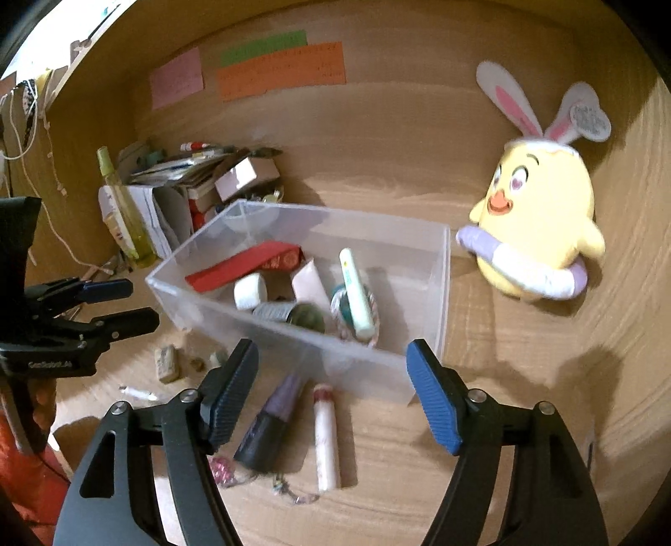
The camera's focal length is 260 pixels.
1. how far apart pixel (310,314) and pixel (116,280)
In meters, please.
0.191 meters.
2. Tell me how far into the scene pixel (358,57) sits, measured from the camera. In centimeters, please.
23.9 centimeters.
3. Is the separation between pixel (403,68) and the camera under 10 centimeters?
No.
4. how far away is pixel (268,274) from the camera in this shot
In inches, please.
11.9 inches.
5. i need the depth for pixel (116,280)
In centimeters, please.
18.4 centimeters.
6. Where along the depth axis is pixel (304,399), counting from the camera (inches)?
7.7 inches.
